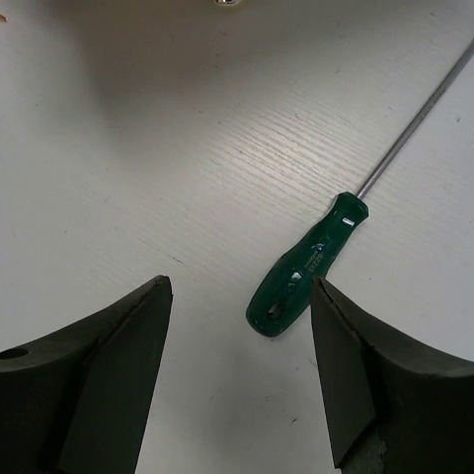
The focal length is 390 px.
**Question:** to reach the screwdriver do the jaws go right?
**Answer:** Yes

**Question:** Would the gripper still be short of the screwdriver after advancing 1.6 centimeters in the direction it points?
**Answer:** Yes

